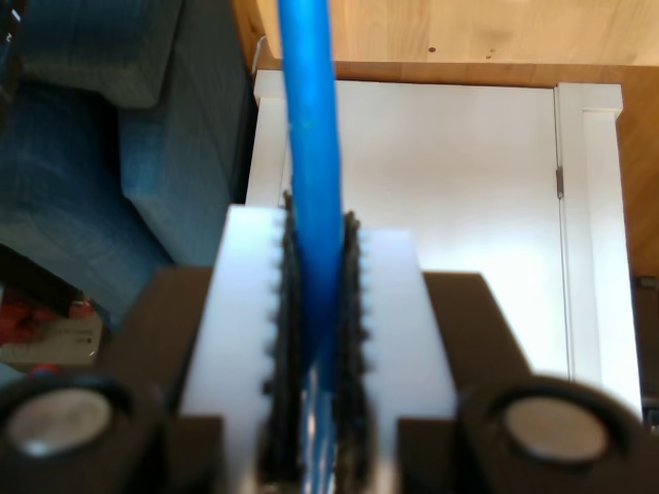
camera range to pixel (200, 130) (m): 1.29
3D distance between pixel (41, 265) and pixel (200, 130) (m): 0.43
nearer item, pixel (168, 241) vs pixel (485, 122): pixel (168, 241)
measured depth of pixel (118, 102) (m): 1.06
